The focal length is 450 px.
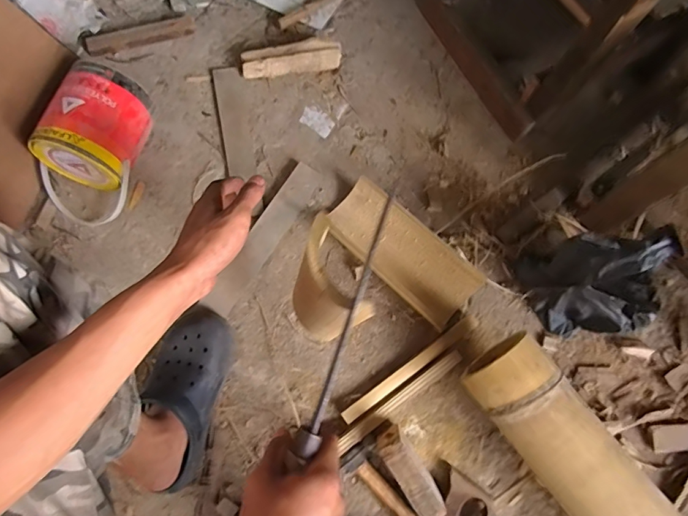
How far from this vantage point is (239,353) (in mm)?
736

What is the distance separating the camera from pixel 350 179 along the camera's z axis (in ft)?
2.80

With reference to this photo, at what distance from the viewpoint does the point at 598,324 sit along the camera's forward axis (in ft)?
2.43

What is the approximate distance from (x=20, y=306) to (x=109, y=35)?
2.466ft

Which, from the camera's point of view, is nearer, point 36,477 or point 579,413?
point 36,477

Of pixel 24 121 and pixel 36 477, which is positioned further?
pixel 24 121

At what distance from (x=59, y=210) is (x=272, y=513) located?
2.277 ft

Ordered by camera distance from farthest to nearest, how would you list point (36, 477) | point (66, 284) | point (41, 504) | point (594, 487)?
point (594, 487)
point (66, 284)
point (41, 504)
point (36, 477)

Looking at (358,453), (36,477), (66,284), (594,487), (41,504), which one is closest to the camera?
(36,477)

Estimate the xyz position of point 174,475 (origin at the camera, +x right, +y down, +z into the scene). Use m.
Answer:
(-0.245, 0.314, 0.632)

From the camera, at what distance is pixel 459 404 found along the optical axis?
0.75 meters

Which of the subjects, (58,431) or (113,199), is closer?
(58,431)

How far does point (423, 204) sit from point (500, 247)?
160 mm

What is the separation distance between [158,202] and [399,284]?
1.518 ft

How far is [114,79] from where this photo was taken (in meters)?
0.71

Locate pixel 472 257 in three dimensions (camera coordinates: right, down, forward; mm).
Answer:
(230, -1, 831)

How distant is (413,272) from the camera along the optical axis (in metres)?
0.80

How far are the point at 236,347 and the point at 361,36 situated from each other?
0.71m

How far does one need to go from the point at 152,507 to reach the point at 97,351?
0.47 meters

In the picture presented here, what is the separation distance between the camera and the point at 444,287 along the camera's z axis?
0.79 m

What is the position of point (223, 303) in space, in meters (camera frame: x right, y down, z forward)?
(-0.205, 0.077, 0.749)

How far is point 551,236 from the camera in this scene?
82.5 centimetres

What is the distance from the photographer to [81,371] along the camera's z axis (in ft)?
1.08
